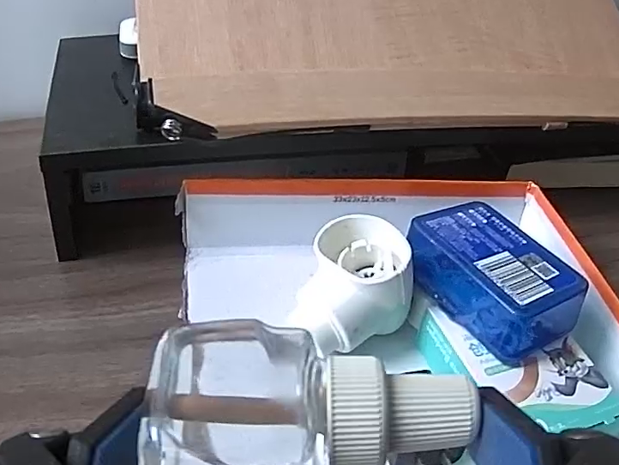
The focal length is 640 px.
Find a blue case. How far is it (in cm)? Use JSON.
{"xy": [495, 278], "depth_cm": 30.4}
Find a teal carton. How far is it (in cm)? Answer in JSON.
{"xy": [557, 387], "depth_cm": 29.3}
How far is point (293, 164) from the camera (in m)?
0.391
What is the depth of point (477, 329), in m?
0.310
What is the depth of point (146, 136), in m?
0.354
